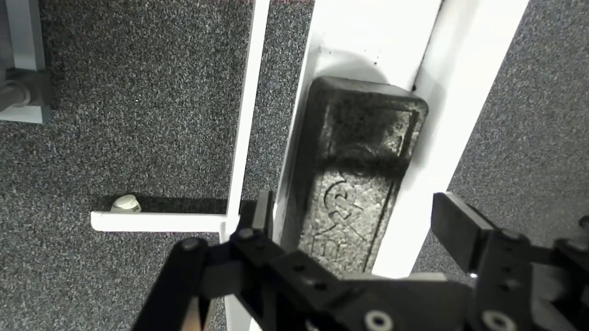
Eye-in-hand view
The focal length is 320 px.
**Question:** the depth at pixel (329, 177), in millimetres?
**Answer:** 148

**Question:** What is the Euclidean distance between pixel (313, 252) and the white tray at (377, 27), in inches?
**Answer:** 4.6

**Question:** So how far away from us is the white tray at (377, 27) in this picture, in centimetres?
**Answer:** 15.3

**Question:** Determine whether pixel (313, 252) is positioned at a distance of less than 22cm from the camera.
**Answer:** Yes

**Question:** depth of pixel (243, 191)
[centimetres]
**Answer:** 106.2

